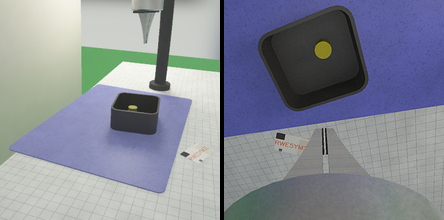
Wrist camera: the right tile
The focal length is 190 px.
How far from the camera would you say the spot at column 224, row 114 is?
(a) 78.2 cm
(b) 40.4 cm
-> (b)
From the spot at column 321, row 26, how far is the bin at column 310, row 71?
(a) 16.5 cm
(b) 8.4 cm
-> (b)
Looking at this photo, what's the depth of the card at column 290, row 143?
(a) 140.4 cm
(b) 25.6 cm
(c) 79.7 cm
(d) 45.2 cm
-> (d)
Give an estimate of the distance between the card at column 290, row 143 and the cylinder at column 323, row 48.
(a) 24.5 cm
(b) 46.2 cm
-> (a)
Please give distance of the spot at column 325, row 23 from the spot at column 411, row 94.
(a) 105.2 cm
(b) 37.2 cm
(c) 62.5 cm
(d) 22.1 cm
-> (d)
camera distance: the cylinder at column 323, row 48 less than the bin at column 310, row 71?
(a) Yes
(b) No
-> (a)
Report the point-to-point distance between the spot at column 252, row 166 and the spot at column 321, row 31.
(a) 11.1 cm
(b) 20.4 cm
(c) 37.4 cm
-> (c)
